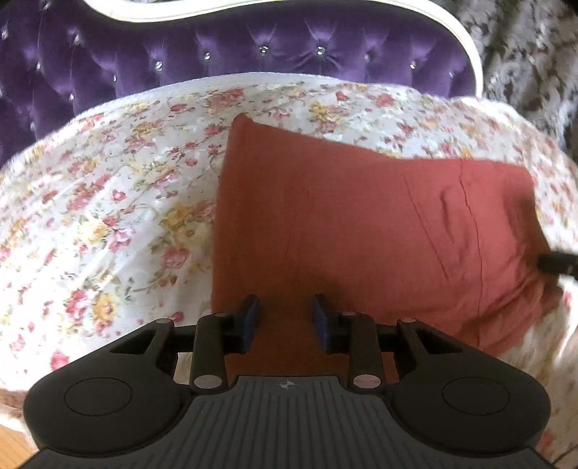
Could you estimate how far the spot at [157, 286] is from the camera in millimetres? Roughly is fine. Leave out the unit. 170
Is the spot at [453, 174] nearer to the camera than the spot at [257, 23], or the other way round? spot at [453, 174]
From the camera, how far is the spot at [469, 55] in millimetres? Roughly is fine. Leave out the unit. 371
Depth reading at the spot at [436, 109] in millimetres? Roughly is fine. Leave out the unit. 364
what depth is the spot at [495, 134] at
[millimetres] Roughly is fine. Leave out the unit. 340
How far is the spot at [335, 41] from where the picture was taken in millimetres? Roughly is fine. Leave out the unit. 350
